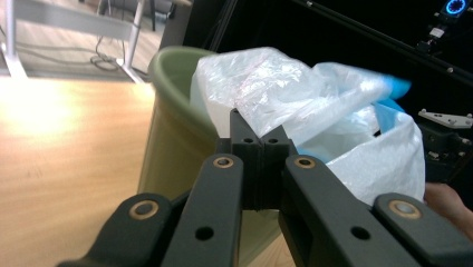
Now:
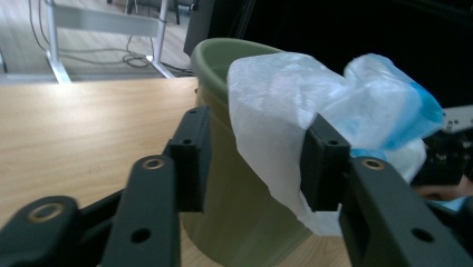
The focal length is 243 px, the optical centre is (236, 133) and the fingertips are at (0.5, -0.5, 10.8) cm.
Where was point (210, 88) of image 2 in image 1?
[166, 98]
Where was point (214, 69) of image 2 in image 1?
[172, 79]
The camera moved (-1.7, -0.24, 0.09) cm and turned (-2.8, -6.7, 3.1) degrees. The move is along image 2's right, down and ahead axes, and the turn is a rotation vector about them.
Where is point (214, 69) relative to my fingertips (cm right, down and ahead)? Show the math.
In image 1: (172, 79)
Lens distortion: small
Without the rotation = (172, 79) rotated by (2.8, 6.7, -3.1) degrees = (198, 71)
Disparity in x = 198 − 214 = -16 px
Pixels from centre = 198 − 236 = -38 px
Depth = (focal length × move right − pixels from centre × move ahead) ÷ disparity = (243 × (-1.7) − (-38) × 0.09) ÷ (-16) = (-413.1 − (-3.42)) ÷ (-16) = -409.68 ÷ (-16) = 25.6 cm
Right of the camera = (x − centre x) × depth ÷ focal length = (214 − 236) × 25.6 ÷ 243 = -2.3 cm
Down from the camera = (y − centre y) × depth ÷ focal length = (69 − 133) × 25.6 ÷ 243 = -6.7 cm
From the fingertips = (right, down, depth) − fingertips = (-2.3, -6.7, 25.6) − (0.5, -0.5, 10.8) = (-2.8, -6.2, 14.8) cm
Would the fingertips close on that exact spot? no
